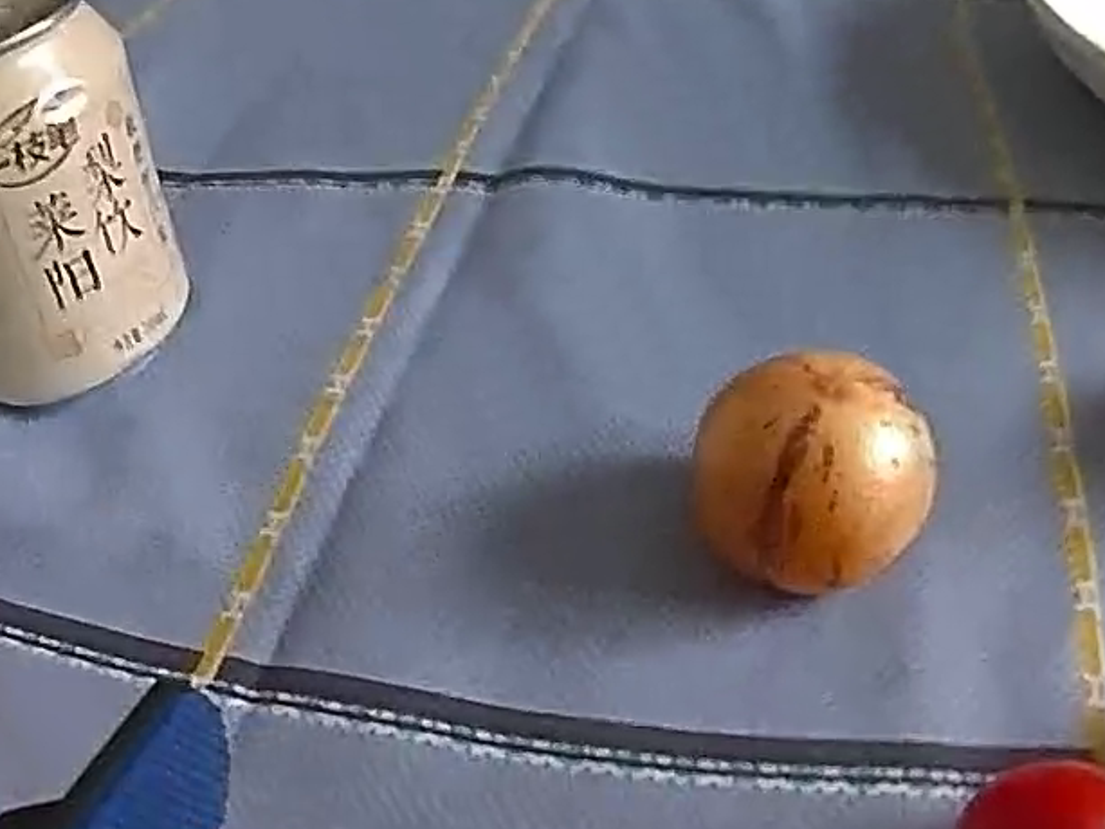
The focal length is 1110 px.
### To put the pale round fruit at [815, 476] dead centre, is aiming the camera a bit more to the right the correct fix?
Yes

### To push the pale round fruit at [815, 476] off the farther of the photo's left and right edges, which side of it do I poke, left or right?
Right

